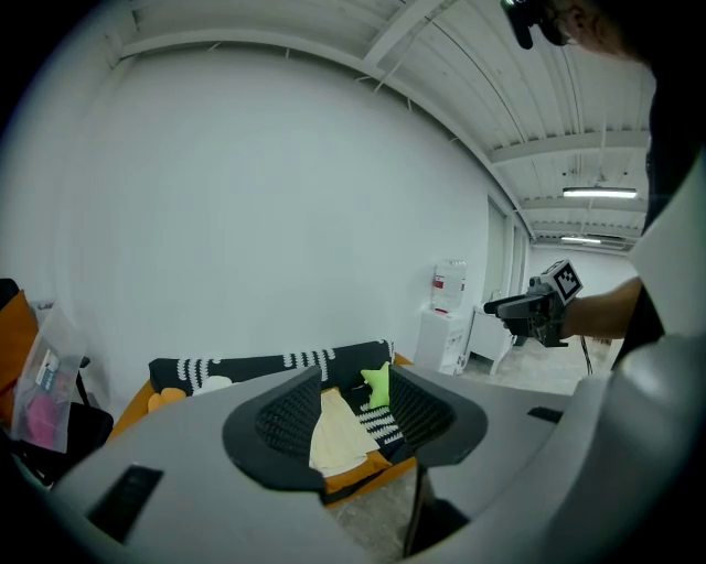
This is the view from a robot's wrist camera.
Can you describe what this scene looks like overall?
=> A gripper with dark, textured jaws is in front of an orange couch or bed covered with dark and white striped fabric, with a pale cloth and a green star-shaped item on it. Behind it is a large plain white wall, and a water dispenser stands further back. On the right, a person's arm is next to another gripper device with a black and white marker on it.
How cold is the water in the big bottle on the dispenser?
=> The photo can't show the water's temperature.
What's the z-distance of the point located at (334, 435) from the camera? No need to be exact. Write numbers in words.
=> Fifty-five centimetres.
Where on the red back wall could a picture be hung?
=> The back wall is white, not red, and it has plenty of bare space for a picture.
Can you measure the spot at (432, 327) to the point located at (334, 435)? No need to be exact. Write numbers in words.
=> One hundred eleven centimetres.
Find the depth of the spot at (432, 327). No need to be exact. Write numbers in words.
=> One hundred thirty-two centimetres.
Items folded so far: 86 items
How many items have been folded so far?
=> 86 items
